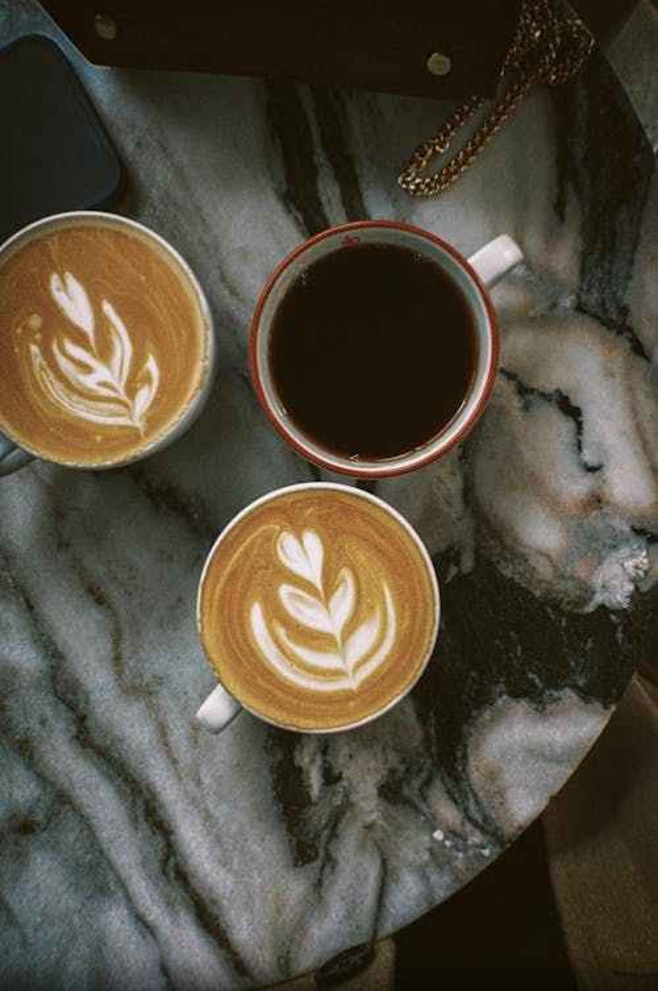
Question: would the coffee near <317, 607> be more than 5 centimetres across
Answer yes or no.
Answer: Yes

Question: How wide is the white ceramic cup near <455, 270>, so I know how far to open the claw in cm? Digits only.
Answer: 8.9

Question: What is the depth value of the coffee near <317, 607> in cm? Digits only.
Answer: 41.8

Question: What depth would a depth sensor at the camera report for the white ceramic cup near <455, 270> in cm? Digits only.
Answer: 40.9

